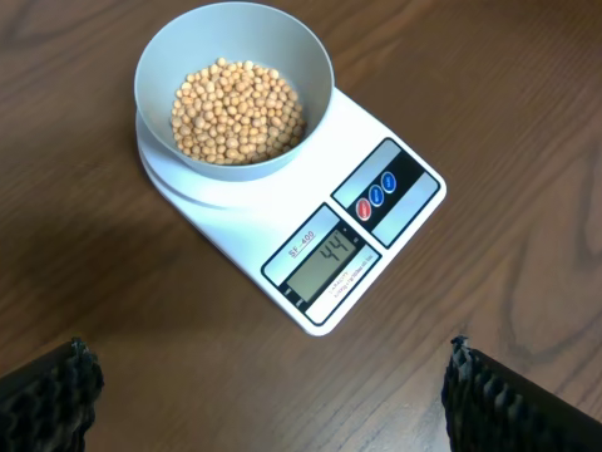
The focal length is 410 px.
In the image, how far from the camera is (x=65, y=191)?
0.298 meters

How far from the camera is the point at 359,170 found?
0.301 meters

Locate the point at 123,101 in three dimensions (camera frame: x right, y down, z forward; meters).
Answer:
(-0.147, -0.103, 0.327)

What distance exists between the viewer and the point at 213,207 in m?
0.277

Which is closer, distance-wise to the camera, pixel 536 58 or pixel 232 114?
pixel 232 114

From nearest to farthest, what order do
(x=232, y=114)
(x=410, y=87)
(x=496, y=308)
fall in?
(x=232, y=114)
(x=496, y=308)
(x=410, y=87)

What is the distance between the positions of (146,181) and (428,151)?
0.738 ft

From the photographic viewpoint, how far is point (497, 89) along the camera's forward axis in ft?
1.186

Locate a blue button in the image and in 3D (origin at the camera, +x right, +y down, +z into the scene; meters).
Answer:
[378, 196], at (0.055, -0.021, 0.299)

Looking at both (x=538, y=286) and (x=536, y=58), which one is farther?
(x=536, y=58)

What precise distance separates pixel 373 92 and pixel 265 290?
0.640 ft

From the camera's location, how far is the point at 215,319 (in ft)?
0.914

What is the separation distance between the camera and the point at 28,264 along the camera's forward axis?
0.278 meters

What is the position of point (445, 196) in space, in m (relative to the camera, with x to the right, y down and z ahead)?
(0.112, -0.023, 0.324)

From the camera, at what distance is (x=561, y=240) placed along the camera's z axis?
0.321 metres

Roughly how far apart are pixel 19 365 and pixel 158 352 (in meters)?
0.092

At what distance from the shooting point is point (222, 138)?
26.6 cm

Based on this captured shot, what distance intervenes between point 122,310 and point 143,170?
10.8 centimetres
